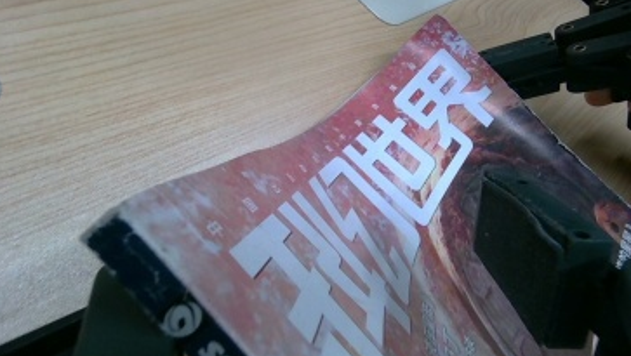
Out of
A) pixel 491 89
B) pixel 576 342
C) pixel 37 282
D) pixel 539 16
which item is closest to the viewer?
pixel 576 342

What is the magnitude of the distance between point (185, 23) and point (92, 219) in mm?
90

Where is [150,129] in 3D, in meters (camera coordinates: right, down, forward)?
(-0.054, -0.016, 0.126)

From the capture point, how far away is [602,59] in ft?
0.482

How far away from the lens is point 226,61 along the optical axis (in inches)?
6.00

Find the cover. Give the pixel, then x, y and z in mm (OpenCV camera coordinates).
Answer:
(355,193), at (12, 5, 113)

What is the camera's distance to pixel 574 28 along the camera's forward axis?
0.167 m

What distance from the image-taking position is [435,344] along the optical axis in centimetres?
9.4

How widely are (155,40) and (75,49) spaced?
0.087 feet

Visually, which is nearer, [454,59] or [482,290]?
[482,290]

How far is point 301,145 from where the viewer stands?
0.391ft

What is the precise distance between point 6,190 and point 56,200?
12mm

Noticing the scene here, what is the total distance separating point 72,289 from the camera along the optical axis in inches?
3.81

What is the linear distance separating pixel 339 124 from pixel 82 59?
3.58 inches

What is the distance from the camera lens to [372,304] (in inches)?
3.41

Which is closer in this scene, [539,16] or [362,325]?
[362,325]

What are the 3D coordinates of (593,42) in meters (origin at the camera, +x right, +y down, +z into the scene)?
(0.118, -0.057, 0.153)

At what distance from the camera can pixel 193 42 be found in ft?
0.498
